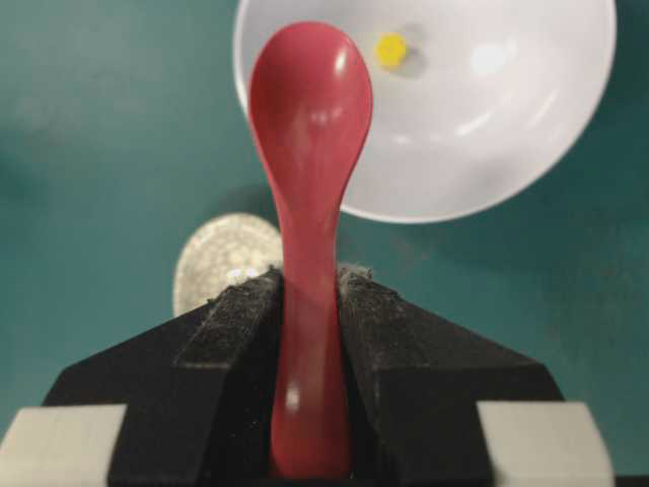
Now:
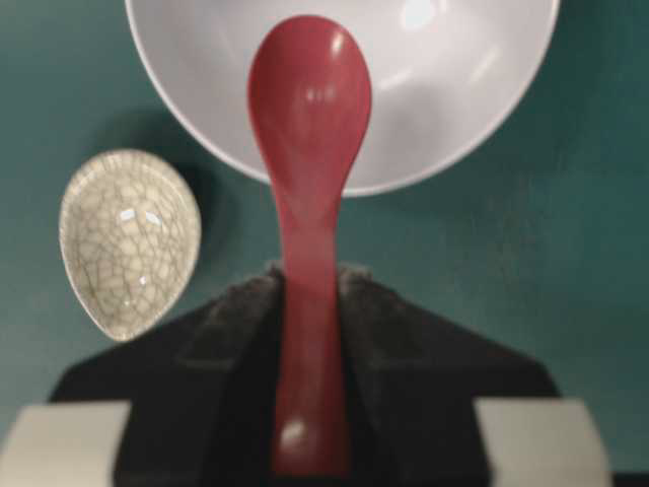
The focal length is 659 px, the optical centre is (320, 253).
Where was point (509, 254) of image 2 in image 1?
[610, 306]
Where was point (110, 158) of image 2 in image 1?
[220, 223]
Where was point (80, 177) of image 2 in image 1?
[195, 240]
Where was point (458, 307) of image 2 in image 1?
[562, 365]
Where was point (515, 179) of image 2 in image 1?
[606, 229]
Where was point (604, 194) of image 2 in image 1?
out of view
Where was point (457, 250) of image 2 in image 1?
[554, 304]
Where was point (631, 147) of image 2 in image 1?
out of view
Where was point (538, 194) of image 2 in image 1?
[633, 243]
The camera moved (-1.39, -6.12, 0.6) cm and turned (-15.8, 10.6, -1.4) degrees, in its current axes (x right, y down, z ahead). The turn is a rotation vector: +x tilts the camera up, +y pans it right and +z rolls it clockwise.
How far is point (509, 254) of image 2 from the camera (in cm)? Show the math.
Match in image 1: (610, 306)
Lens distortion: small
With the camera's turn undone = (610, 306) rotated by (15.8, -10.6, 1.4) degrees = (477, 130)
Shift in y = 130 - 254 = -124 px
Pixels from centre = 130 - 253 = -123 px
Depth = (focal length * move down - pixels from centre * move ahead) / shift = (659 * (-6.12) - (-123) * 0.6) / (-124) = (-4033.08 - (-73.8)) / (-124) = -3959.28 / (-124) = 31.9 cm
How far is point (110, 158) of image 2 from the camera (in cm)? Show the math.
Match in image 1: (220, 223)
Lens distortion: small
With the camera's turn undone = (220, 223) rotated by (15.8, -10.6, 1.4) degrees = (83, 23)
Shift in y = 23 - 158 = -135 px
Pixels from centre = 23 - 253 = -230 px
Depth = (focal length * move down - pixels from centre * move ahead) / shift = (659 * (-6.12) - (-230) * 0.6) / (-135) = (-4033.08 - (-138)) / (-135) = -3895.08 / (-135) = 28.9 cm
